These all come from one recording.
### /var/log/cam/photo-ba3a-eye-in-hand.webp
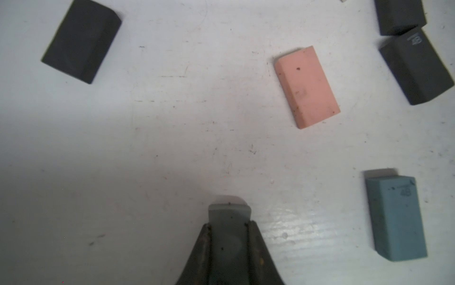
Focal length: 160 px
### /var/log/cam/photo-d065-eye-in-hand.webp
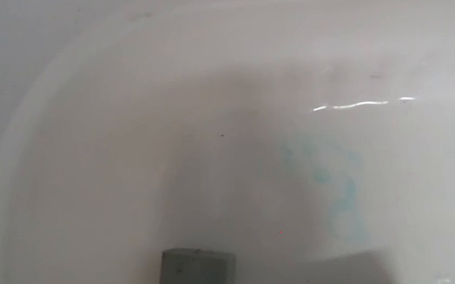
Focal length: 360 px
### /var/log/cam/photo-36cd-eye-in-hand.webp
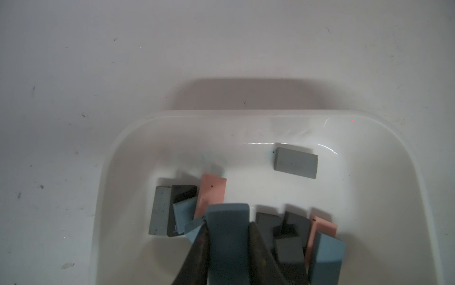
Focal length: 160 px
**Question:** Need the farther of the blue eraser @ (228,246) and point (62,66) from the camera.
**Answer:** It's point (62,66).

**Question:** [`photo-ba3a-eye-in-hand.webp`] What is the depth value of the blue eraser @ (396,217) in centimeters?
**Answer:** About 9.5cm.

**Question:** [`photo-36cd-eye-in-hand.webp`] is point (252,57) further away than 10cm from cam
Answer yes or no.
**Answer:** Yes

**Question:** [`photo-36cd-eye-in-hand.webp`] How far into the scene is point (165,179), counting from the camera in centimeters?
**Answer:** Maybe 17.9cm.

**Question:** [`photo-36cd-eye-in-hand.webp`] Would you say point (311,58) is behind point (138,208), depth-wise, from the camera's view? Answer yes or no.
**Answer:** Yes

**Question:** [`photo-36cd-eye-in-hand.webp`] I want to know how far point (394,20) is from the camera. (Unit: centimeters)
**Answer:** About 21.9cm from the camera.

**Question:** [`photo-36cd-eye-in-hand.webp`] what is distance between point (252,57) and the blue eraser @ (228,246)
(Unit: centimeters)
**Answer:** About 20.0cm apart.

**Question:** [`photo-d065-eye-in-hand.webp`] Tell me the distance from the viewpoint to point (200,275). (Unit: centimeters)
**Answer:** Estimated at 12.3cm.

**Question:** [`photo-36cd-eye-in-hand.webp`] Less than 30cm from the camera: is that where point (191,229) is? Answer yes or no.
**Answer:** Yes

